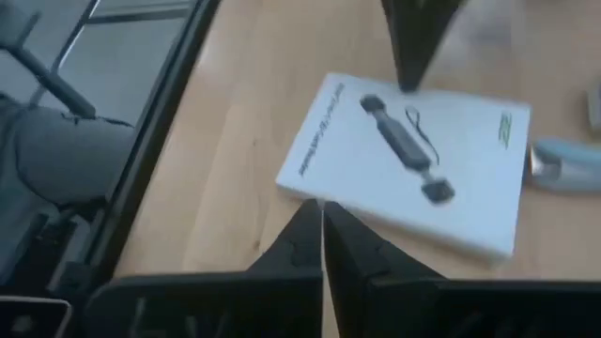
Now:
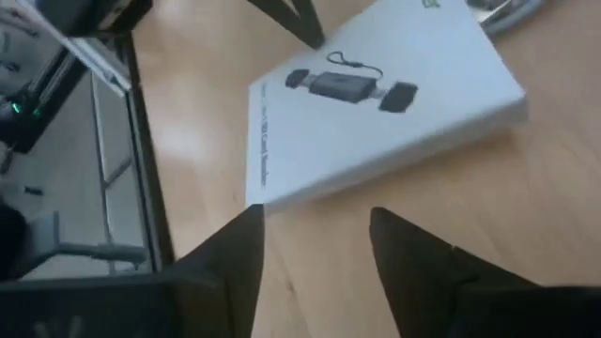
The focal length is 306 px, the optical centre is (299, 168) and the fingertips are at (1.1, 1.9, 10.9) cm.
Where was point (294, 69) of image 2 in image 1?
[374, 94]
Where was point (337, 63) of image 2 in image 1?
[411, 122]
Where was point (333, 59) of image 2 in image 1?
[410, 116]
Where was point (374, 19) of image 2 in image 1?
[460, 105]
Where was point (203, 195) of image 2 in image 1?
[223, 124]
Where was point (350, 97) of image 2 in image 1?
[405, 159]
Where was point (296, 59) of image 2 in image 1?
[380, 86]
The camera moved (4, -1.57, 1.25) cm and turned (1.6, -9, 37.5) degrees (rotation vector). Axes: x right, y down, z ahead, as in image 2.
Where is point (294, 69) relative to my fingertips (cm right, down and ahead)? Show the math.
Match in image 1: (374, 94)
Lens distortion: small
With the camera's turn undone = (374, 94) rotated by (-1.6, 9, -37.5) degrees = (362, 53)
Shift in x = 362 - 294 = 68 px
Pixels from centre = 362 - 299 = 63 px
Depth = (focal length · move right - pixels from centre · move ahead) / shift = (306 · 4 - 63 · 1.25) / 68 = (1224 - 78.75) / 68 = 1145.25 / 68 = 16.8 cm
Right of the camera = (x - centre x) · depth / focal length = (294 - 299) · 16.8 / 306 = -0.3 cm
Down from the camera = (y - centre y) · depth / focal length = (69 - 168) · 16.8 / 306 = -5.4 cm
From the fingertips = (right, down, depth) - fingertips = (-0.3, -5.4, 16.8) - (1.1, 1.9, 10.9) = (-1.4, -7.3, 5.9) cm
Would the fingertips close on that exact spot? no
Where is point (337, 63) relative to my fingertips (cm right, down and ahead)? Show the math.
Match in image 1: (411, 122)
Lens distortion: small
With the camera's turn undone = (411, 122) rotated by (-1.6, 9, -37.5) degrees = (412, 50)
Shift in x = 412 - 337 = 75 px
Pixels from centre = 412 - 299 = 113 px
Depth = (focal length · move right - pixels from centre · move ahead) / shift = (306 · 4 - 113 · 1.25) / 75 = (1224 - 141.25) / 75 = 1082.75 / 75 = 14.4 cm
Right of the camera = (x - centre x) · depth / focal length = (337 - 299) · 14.4 / 306 = 1.8 cm
Down from the camera = (y - centre y) · depth / focal length = (63 - 168) · 14.4 / 306 = -4.9 cm
From the fingertips = (right, down, depth) - fingertips = (1.8, -4.9, 14.4) - (1.1, 1.9, 10.9) = (0.7, -6.8, 3.5) cm
Would the fingertips close on that exact spot? no
